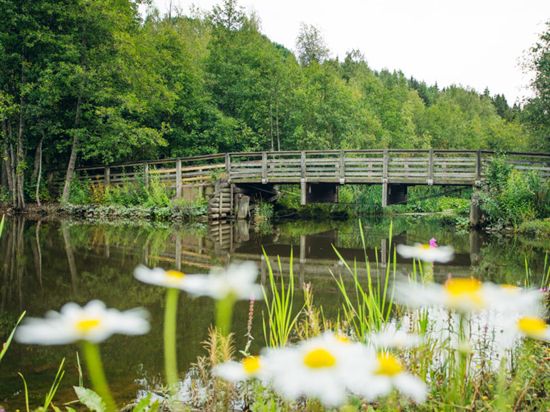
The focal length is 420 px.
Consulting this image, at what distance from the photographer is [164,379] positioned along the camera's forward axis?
272 cm

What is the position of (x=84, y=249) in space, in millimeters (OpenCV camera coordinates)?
(-3638, 832, 8090)

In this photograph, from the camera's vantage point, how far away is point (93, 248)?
8299 millimetres

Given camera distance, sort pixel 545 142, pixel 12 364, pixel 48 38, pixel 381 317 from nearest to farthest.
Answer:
pixel 381 317
pixel 12 364
pixel 48 38
pixel 545 142

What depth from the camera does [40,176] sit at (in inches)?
726

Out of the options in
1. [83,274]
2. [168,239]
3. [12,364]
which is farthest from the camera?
[168,239]

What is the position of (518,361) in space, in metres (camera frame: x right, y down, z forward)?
(1.22, 0.78, 2.09)

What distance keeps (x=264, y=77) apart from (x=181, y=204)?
402 inches

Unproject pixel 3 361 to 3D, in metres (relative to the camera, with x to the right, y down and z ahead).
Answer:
(-1.94, 1.11, 3.05)

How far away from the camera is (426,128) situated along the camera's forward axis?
43.8 metres

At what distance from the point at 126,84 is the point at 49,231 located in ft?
29.8

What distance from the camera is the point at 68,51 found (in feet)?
52.4

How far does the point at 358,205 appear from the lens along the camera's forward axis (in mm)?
20587

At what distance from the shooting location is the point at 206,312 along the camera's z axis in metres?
3.94

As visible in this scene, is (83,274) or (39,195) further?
(39,195)

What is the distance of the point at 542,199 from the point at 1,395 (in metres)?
13.4

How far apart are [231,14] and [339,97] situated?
7.94 m

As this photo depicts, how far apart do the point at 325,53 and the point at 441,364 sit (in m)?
31.0

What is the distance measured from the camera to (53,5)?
16.1 meters

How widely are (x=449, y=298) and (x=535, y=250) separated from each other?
8.89m

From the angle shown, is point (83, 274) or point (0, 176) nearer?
point (83, 274)

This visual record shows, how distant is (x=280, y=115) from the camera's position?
76.1 feet

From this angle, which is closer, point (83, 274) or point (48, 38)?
point (83, 274)
